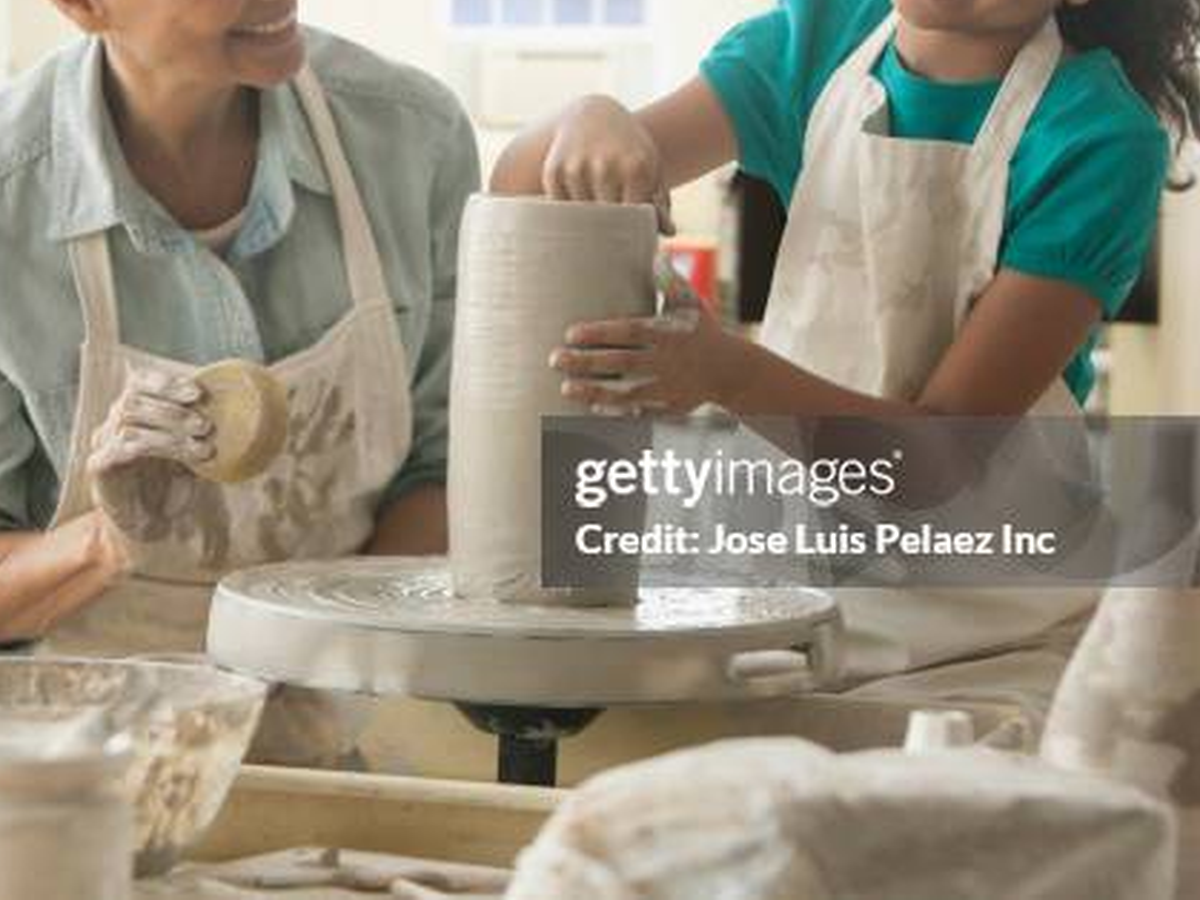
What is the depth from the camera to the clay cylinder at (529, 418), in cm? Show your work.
Edges: (562, 202), (536, 601)
Actual size across the line of sight ≈ 27.2 cm
Apparent size = √((562 − 536)² + (601 − 202)²) = 400 px
Focal length ≈ 2050 px
Distance from the camera = focal length × actual size / apparent size = 2050 × 27.2 / 400 = 139.4 cm
